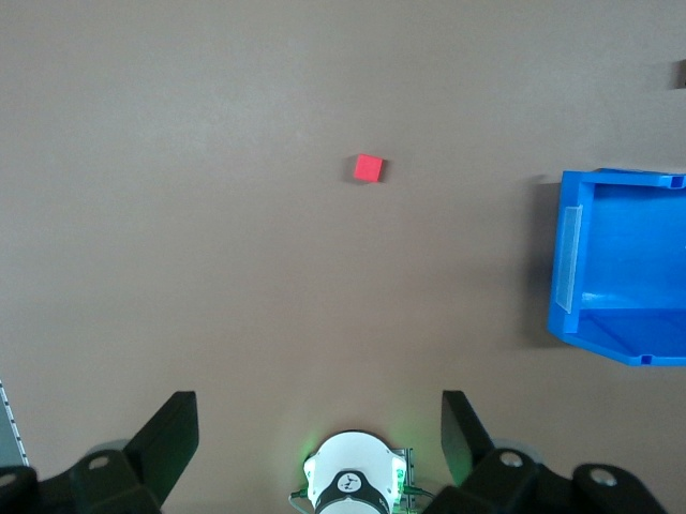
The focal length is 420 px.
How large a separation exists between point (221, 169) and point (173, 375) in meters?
0.378

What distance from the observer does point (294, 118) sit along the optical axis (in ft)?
2.032

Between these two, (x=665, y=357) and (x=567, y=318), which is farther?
(x=567, y=318)

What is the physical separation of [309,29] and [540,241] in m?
0.465

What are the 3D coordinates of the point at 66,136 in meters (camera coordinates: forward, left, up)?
(0.650, 0.441, 0.198)

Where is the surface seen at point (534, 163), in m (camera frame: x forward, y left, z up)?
(0.610, -0.278, 0.145)

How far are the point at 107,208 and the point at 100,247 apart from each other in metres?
0.070

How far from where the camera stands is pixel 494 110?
597mm

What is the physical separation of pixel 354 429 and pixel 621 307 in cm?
48.7

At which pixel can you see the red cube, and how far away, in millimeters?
[368, 168], 608 millimeters

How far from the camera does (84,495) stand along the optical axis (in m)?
0.092

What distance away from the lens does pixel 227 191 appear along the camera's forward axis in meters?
0.653

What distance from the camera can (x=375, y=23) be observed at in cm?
57.9

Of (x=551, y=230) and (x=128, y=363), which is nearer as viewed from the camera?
(x=551, y=230)

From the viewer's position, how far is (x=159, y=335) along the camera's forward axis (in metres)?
0.723

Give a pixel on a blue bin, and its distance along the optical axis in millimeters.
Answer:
[567,257], 586 millimeters

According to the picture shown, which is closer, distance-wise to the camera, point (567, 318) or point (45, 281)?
point (567, 318)

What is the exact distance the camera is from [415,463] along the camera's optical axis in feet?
2.468

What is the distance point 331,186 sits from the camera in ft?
2.102
